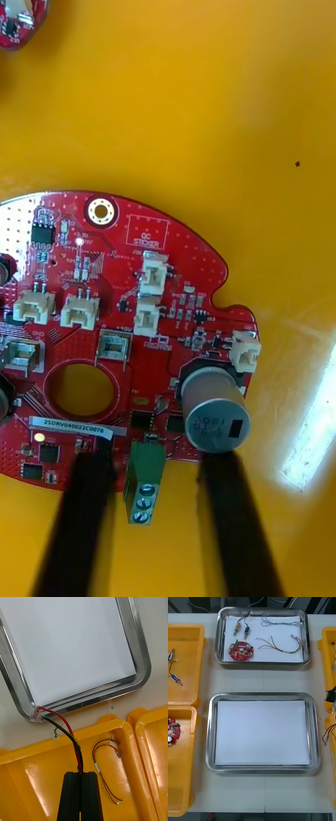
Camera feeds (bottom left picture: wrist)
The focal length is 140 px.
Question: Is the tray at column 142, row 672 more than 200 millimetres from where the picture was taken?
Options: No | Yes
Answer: Yes

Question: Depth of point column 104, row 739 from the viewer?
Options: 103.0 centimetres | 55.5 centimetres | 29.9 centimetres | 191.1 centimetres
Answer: 29.9 centimetres

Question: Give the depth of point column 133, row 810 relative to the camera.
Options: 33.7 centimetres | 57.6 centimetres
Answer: 33.7 centimetres

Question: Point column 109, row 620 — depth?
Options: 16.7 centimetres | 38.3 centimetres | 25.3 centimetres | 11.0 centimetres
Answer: 25.3 centimetres

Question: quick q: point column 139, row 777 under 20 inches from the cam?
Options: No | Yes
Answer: Yes

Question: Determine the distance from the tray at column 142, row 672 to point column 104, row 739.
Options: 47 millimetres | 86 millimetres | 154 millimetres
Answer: 154 millimetres

